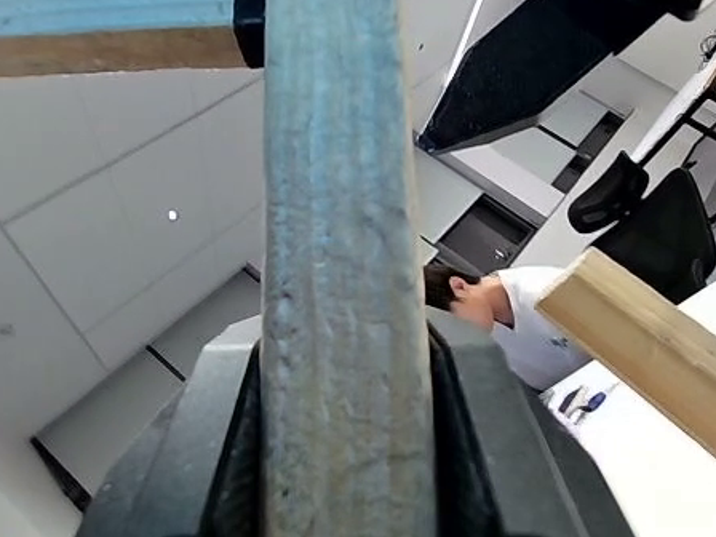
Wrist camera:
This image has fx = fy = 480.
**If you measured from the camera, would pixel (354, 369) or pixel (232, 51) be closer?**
pixel (354, 369)

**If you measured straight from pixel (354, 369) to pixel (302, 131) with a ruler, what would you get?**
37 millimetres

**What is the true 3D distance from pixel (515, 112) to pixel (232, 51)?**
106 millimetres

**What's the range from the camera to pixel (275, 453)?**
61 millimetres

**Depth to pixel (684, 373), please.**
186 millimetres

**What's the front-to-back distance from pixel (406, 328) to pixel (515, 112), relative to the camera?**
104 millimetres

